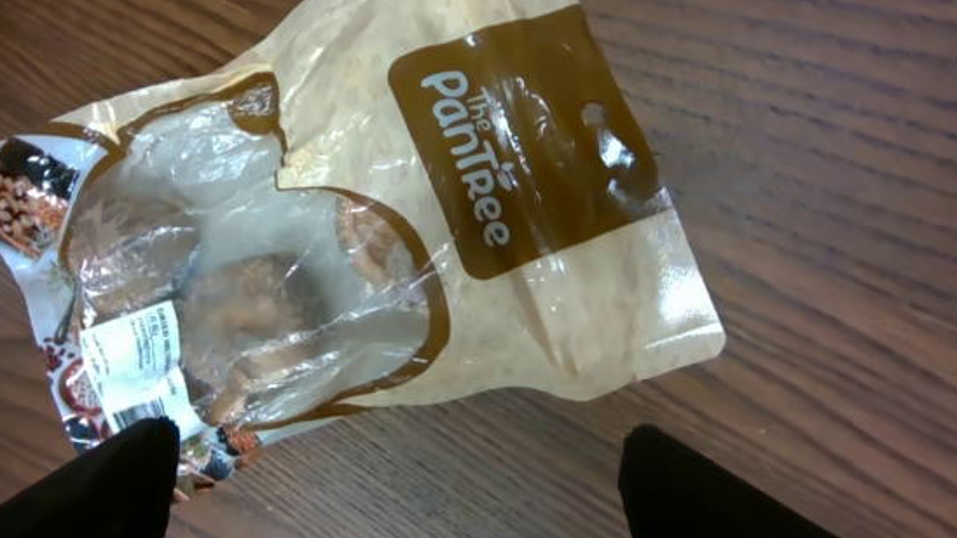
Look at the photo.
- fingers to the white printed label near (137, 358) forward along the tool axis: 8.4 centimeters
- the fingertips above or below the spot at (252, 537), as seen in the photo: above
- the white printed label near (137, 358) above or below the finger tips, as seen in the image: above
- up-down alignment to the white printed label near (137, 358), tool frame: 4.3 centimeters down
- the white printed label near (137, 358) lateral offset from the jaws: 8.9 centimeters to the left
